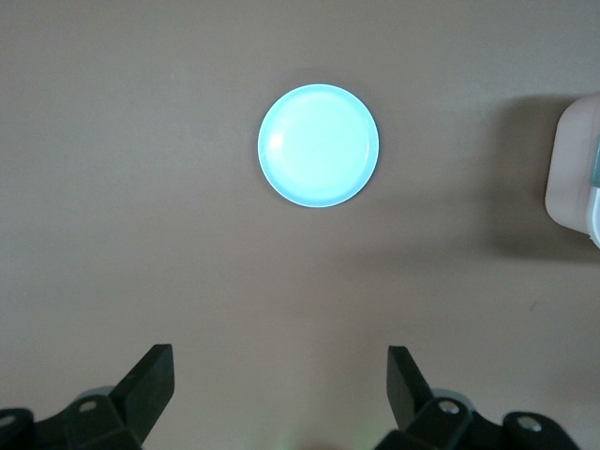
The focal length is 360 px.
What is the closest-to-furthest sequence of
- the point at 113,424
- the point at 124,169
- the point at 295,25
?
1. the point at 113,424
2. the point at 295,25
3. the point at 124,169

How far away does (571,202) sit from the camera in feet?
1.607

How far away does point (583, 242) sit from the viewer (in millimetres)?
586

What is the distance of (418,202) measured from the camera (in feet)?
1.921

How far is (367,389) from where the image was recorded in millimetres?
647

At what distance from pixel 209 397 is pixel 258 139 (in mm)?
472

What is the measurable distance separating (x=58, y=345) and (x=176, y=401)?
23.8 centimetres

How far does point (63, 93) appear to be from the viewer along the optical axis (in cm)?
57.9

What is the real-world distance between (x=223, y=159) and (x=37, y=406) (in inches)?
23.21

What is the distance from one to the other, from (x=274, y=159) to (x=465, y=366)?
19.05 inches

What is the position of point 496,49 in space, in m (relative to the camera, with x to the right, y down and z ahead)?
(0.290, -0.270, 0.541)

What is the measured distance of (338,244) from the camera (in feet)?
1.978

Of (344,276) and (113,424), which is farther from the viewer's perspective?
(344,276)

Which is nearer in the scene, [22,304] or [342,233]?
[342,233]

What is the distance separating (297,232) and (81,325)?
42.8cm

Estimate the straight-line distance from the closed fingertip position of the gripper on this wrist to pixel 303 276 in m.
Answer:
0.452

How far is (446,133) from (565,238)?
0.262 m

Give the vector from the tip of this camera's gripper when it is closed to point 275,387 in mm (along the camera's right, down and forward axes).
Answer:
(-40, 224, 490)

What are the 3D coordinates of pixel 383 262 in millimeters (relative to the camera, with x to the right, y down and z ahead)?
(135, 55, 605)

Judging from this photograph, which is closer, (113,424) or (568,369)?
(113,424)

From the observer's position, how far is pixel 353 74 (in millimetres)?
556

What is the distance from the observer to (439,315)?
617 mm

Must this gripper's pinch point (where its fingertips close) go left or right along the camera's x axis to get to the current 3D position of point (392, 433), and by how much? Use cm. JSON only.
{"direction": "right", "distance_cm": 3.1}

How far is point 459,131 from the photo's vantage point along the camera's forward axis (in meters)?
0.564

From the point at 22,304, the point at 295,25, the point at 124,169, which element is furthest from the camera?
the point at 22,304

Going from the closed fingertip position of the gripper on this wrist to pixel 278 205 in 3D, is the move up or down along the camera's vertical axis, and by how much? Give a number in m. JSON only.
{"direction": "up", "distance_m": 0.100}

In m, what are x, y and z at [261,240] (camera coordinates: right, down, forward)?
(-0.070, 0.019, 0.608)
